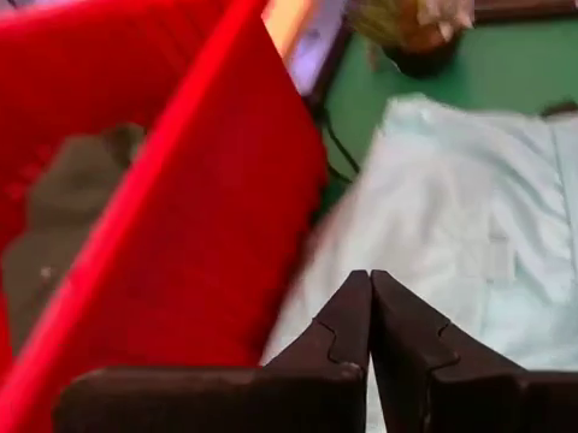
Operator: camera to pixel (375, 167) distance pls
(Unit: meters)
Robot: 0.317 meters
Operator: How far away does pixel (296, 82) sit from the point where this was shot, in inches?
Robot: 21.0 inches
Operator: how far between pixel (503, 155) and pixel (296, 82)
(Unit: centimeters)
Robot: 33.4 centimeters
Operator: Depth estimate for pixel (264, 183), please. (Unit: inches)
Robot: 12.0 inches
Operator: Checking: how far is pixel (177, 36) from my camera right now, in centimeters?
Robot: 35.0 centimeters
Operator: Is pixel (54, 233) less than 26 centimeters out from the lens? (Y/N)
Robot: N
